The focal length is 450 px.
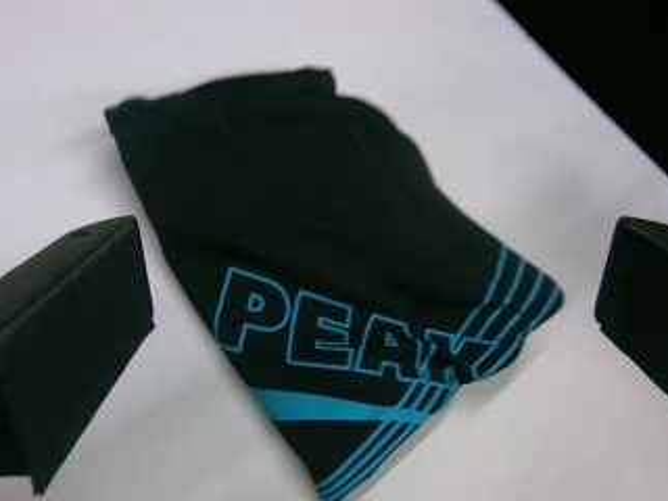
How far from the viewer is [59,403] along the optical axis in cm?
6.2

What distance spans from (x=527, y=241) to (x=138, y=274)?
0.308m

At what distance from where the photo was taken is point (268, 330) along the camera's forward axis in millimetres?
208

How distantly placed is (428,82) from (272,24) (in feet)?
0.467

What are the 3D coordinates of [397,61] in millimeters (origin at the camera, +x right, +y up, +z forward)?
(56, 167, 399)

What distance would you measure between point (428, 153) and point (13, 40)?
0.898ft

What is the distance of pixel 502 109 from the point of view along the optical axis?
42.0cm

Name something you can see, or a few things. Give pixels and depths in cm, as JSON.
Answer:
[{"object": "shirt", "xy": [316, 274], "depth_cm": 22.7}]

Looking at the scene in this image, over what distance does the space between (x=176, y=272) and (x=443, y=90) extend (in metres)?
0.296

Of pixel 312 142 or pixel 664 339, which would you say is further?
pixel 312 142

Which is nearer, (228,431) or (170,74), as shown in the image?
(228,431)

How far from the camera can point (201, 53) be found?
1.023 ft

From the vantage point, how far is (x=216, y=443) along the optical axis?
18.8cm

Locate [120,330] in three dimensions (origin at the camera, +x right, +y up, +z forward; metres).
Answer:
(-0.035, -0.013, 0.075)

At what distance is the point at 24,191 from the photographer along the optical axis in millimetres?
216

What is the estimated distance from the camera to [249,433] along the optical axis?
0.195m

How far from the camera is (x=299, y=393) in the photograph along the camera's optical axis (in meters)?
0.195

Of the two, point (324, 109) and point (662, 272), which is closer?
point (662, 272)
